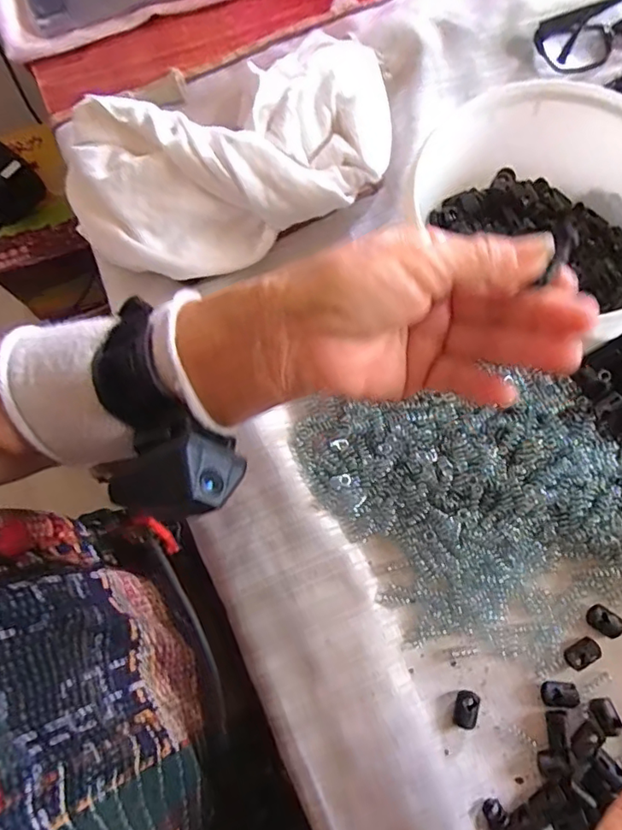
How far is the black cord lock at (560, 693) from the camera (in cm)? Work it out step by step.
Endpoints: (540, 695), (579, 695)
Real span ≈ 2.3 cm
Span in the image = 579 - 540 = 39 px
Focal length ≈ 520 px
Depth = focal length * real span / span in the image = 520 * 2.3 / 39 = 30.7 cm
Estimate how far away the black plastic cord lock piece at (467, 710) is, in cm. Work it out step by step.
Endpoints: (466, 690), (466, 730)
Real span ≈ 2.4 cm
Span in the image = 730 - 690 = 40 px
Depth = focal length * real span / span in the image = 520 * 2.4 / 40 = 31.2 cm
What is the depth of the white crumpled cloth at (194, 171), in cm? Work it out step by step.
Endpoints: (67, 199), (390, 111)
Real span ≈ 21.6 cm
Span in the image = sqrt((390 - 67)^2 + (199 - 111)^2) = 335 px
Depth = focal length * real span / span in the image = 520 * 21.6 / 335 = 33.5 cm
